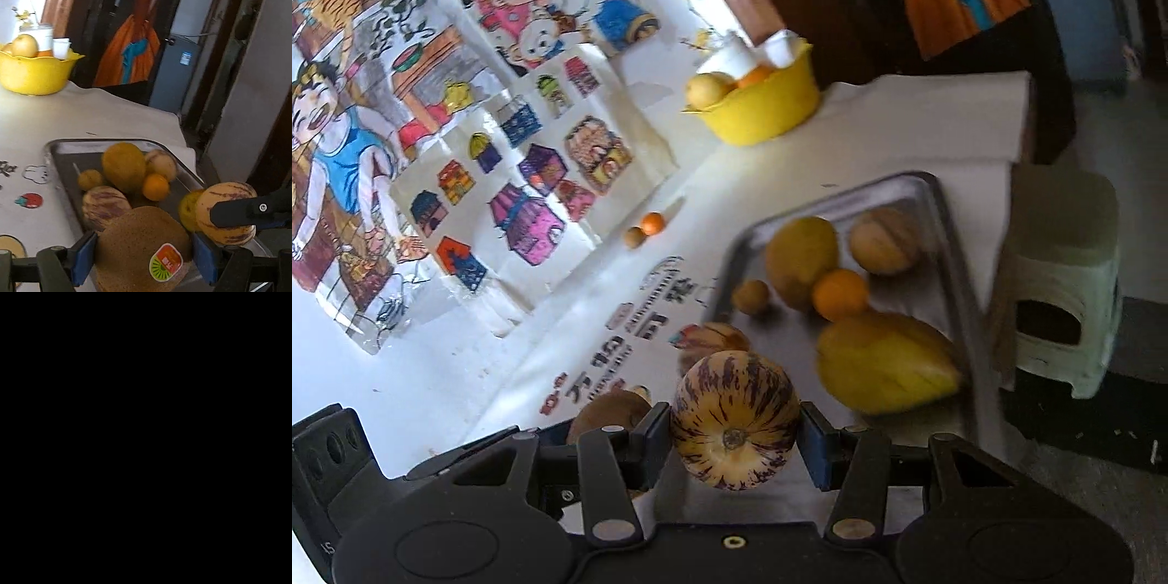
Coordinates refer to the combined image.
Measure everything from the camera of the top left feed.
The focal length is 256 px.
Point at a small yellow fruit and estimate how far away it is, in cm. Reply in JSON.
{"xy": [90, 179], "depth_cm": 28.8}
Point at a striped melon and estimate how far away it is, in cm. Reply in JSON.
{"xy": [104, 208], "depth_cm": 22.3}
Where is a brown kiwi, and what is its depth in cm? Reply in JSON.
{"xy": [139, 246], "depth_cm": 12.6}
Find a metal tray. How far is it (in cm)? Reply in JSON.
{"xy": [63, 156], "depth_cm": 34.7}
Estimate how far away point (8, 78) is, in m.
0.46
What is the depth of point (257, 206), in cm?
15.5
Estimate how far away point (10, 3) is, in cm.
44.4
